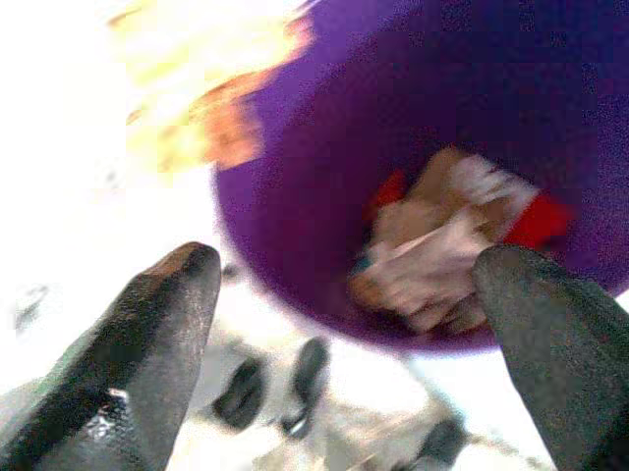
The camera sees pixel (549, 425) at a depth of 8 centimetres.
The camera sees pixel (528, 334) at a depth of 8 centimetres.
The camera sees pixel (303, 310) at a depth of 26 centimetres.
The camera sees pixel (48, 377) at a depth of 6 centimetres.
